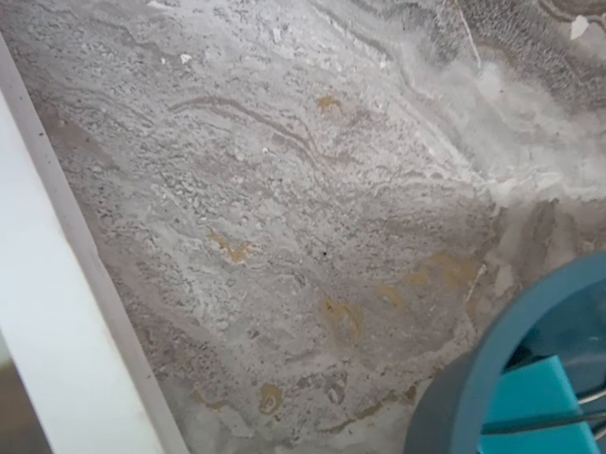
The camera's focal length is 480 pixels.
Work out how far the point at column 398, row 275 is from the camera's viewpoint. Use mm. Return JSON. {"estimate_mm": 157}
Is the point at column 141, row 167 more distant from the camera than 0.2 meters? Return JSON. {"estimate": false}
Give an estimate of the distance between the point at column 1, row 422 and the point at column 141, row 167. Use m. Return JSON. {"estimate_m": 0.084}
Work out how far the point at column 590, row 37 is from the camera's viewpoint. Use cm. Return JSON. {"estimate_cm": 19.9}
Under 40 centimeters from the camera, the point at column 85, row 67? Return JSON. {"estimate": true}
